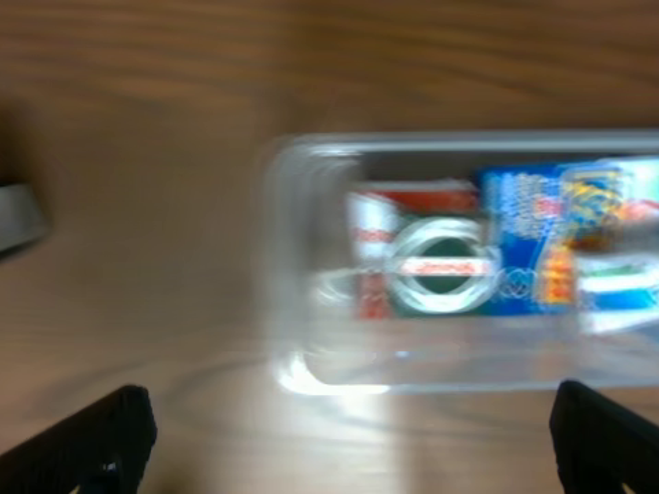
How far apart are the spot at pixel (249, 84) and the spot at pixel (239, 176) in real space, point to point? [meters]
Approximately 0.060 m.

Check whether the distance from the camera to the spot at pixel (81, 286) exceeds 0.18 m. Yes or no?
Yes.

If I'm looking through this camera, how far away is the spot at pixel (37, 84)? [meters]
Approximately 0.288 m.

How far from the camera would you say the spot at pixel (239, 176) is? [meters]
Approximately 0.303 m.

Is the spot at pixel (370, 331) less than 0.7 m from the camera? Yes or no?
Yes.

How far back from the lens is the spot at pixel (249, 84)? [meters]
Approximately 0.289 m.

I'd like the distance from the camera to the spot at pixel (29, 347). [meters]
Approximately 0.330 m.

